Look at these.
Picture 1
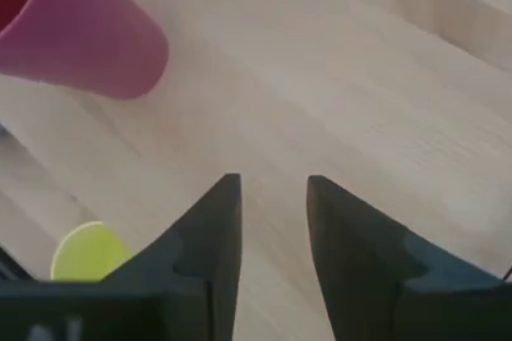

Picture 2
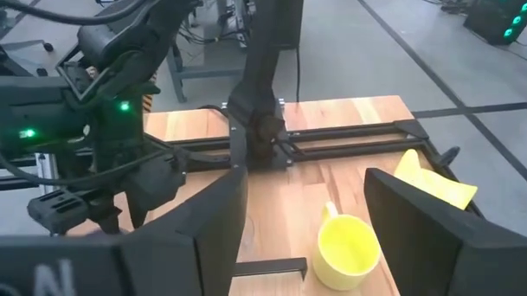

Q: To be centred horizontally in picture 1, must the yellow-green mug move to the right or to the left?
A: right
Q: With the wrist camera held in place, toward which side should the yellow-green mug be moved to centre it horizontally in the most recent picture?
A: left
